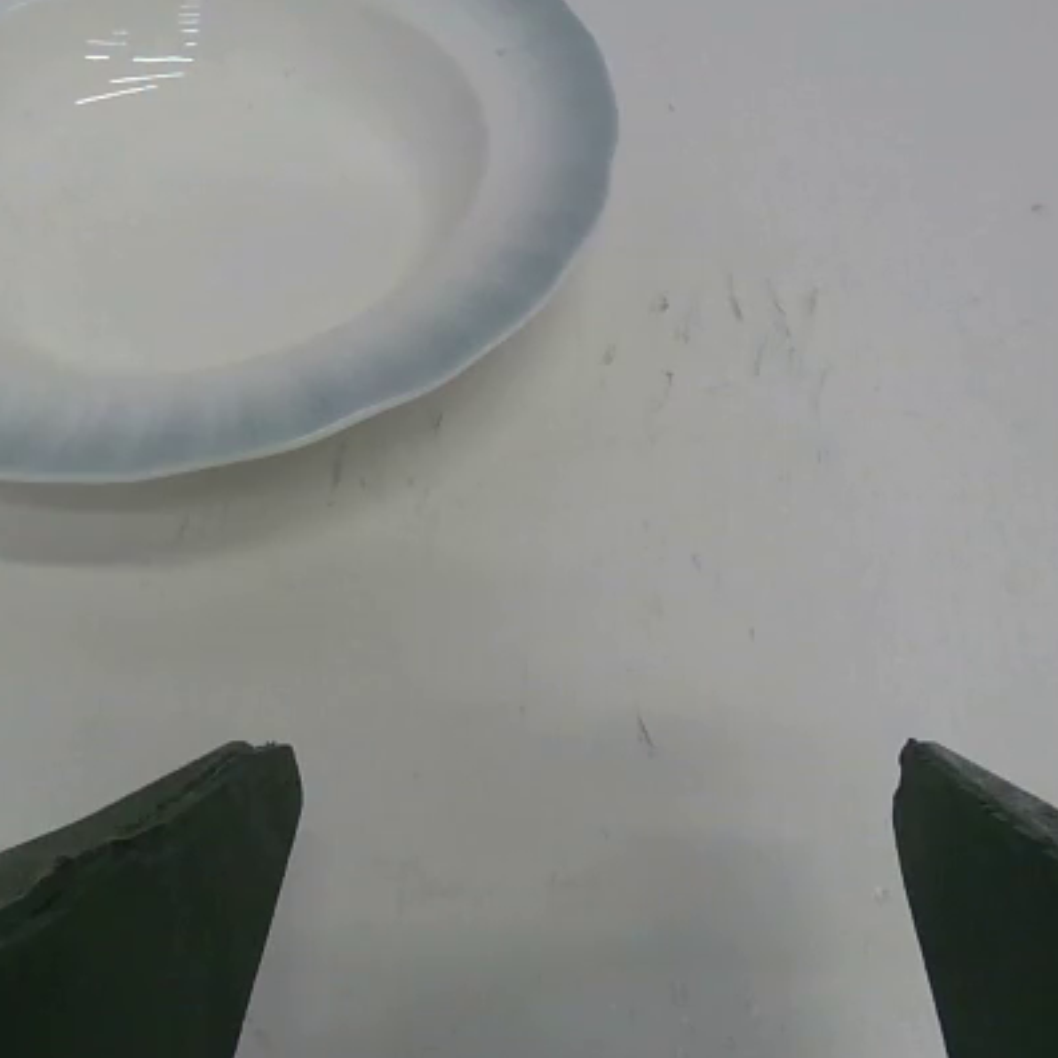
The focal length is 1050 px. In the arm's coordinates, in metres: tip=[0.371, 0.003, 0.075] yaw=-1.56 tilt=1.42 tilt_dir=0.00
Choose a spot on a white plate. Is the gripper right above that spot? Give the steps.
White plate: pixel (59, 233)
Going straight down, the gripper lands at: (571, 892)
Offset right in the picture ≈ -0.133 m
Offset up in the picture ≈ 0.162 m
Picture right, in the arm's axes = (cos(yaw), sin(yaw)) = (cos(-1.56), sin(-1.56)) = (0.011, -1.000)
Picture up, in the arm's axes = (-sin(yaw), cos(yaw)) = (1.000, 0.011)
Move = offset right × picture right + offset up × picture up = -0.133 × (0.011, -1.000) + 0.162 × (1.000, 0.011) = (0.161, 0.135) m
New position = tip + move = (0.371, 0.003) + (0.161, 0.135) = (0.532, 0.138) m
Length of the move = √(0.161² + 0.135²) = 0.210 m
Lined up (within 0.02 m)? 0.210 ≥ 0.02, so no
